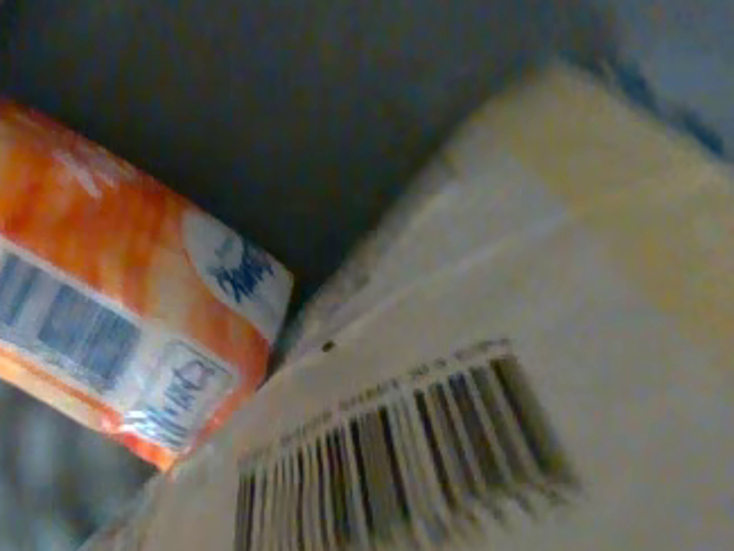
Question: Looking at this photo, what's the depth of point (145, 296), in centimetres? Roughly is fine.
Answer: about 11 cm

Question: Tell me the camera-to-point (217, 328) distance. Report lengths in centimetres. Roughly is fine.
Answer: about 12 cm

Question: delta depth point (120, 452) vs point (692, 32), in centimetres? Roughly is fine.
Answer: about 3 cm

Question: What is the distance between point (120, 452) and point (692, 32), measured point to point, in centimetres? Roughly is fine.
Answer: about 15 cm

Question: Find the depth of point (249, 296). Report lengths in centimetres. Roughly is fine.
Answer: about 13 cm

